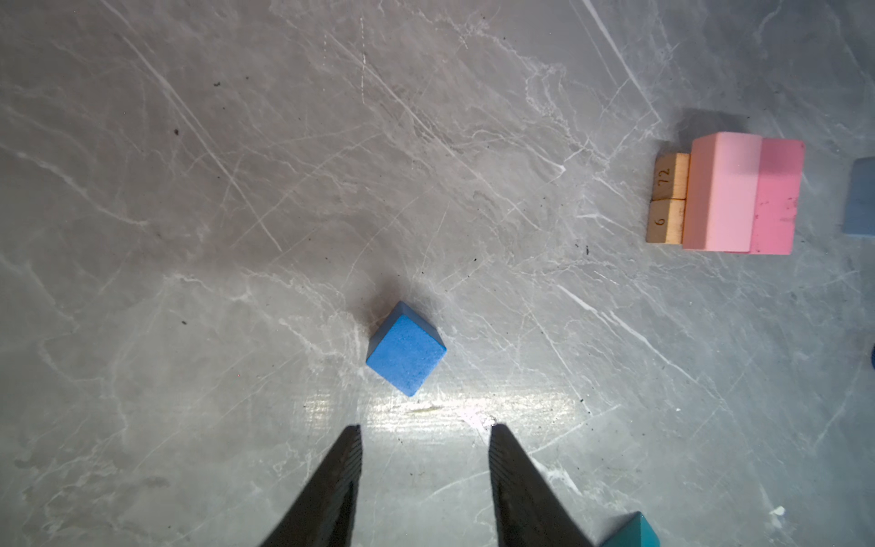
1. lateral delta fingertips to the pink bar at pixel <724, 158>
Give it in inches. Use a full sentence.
I need to move sideways to line up with the pink bar at pixel <724, 158>, and the move is 6.5 inches to the right.
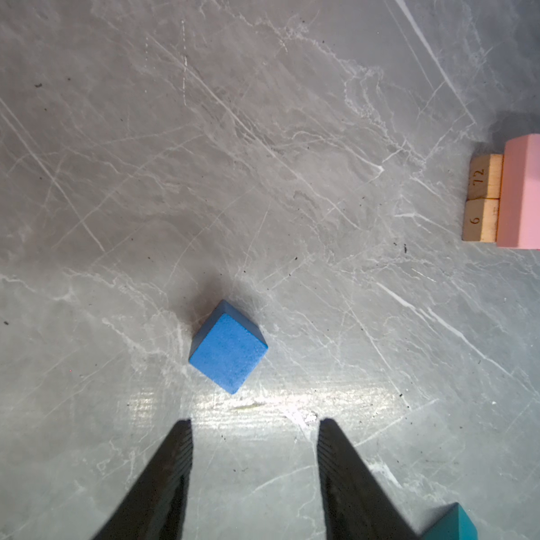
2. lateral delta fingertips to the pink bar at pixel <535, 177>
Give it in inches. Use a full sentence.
I need to move sideways to line up with the pink bar at pixel <535, 177>, and the move is 6.3 inches to the right.
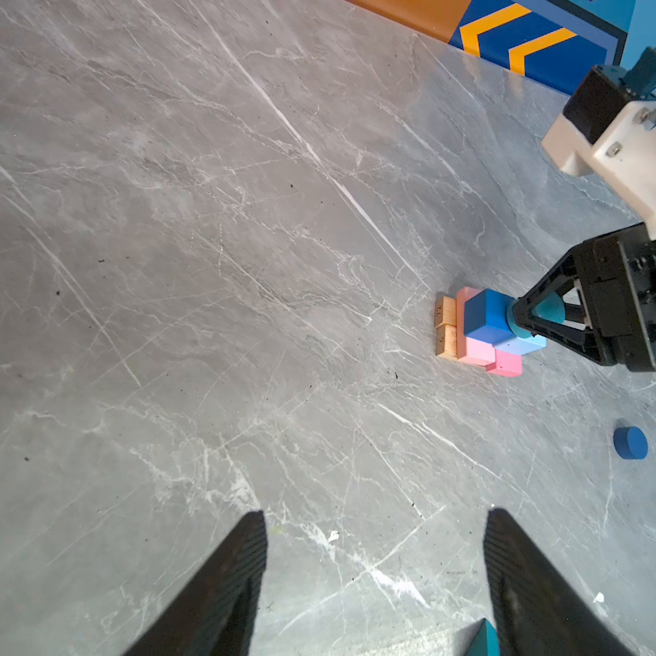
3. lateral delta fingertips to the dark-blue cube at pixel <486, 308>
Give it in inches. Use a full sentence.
I need to move sideways to line up with the dark-blue cube at pixel <486, 308>, and the move is 3.5 inches to the right.
